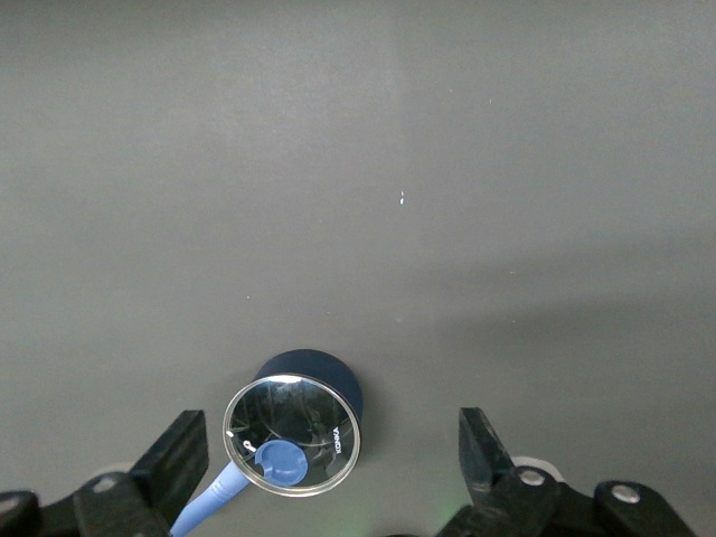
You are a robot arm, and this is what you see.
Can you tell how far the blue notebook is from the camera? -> I don't see the blue notebook anywhere in the frame.
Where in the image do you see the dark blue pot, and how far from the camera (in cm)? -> <298, 431>, 52.9cm
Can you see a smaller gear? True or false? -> false
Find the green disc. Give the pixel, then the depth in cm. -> This image doesn't seem to have a green disc in it.
